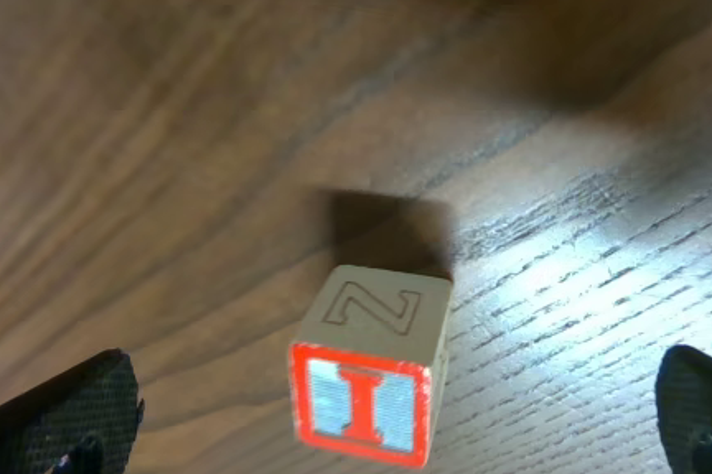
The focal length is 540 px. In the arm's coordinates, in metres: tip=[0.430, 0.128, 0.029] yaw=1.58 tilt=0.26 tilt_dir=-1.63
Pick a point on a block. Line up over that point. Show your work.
Block: at (370, 357)
Spot straight below the gripper: (405, 341)
Offset right in the image ~ -0.006 m
Offset up in the image ~ -0.002 m
Image right, in the arm's axes = (cos(yaw), sin(yaw)) = (cos(1.58), sin(1.58)) = (-0.009, 1.000)
Image up, in the arm's axes = (-sin(yaw), cos(yaw)) = (-1.000, -0.009)
Move = offset right * image right + offset up * image up = -0.006 * (-0.009, 1.000) + (-0.002) * (-1.000, -0.009) = (0.002, -0.006) m
Target = tip + move = (0.430, 0.128) + (0.002, -0.006) = (0.432, 0.122) m
Length of the move = sqrt(0.002**2 + (-0.006)**2) = 0.006 m
Lined up to begin with (within 0.02 m)? 0.006 < 0.02, so yes
